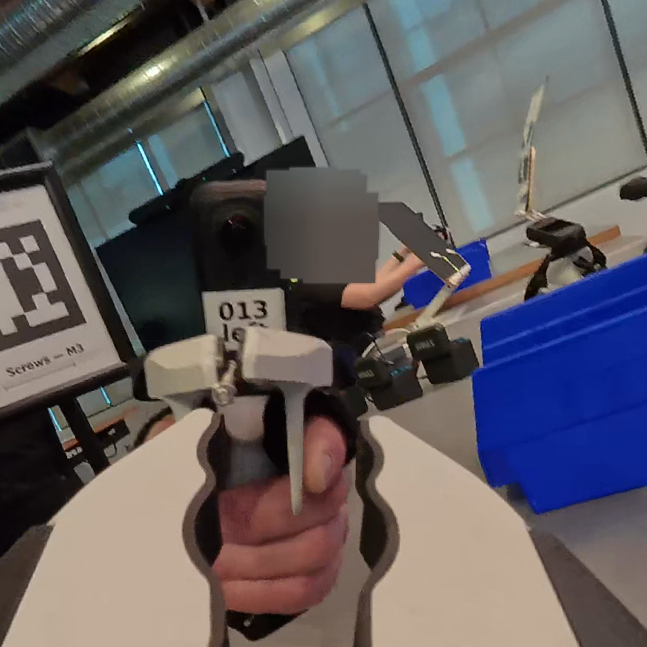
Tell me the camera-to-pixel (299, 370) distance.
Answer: 18 cm
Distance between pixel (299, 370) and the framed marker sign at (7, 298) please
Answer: 77 cm
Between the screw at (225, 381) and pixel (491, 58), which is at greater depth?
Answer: Pixel (491, 58)
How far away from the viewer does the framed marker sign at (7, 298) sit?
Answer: 82 cm
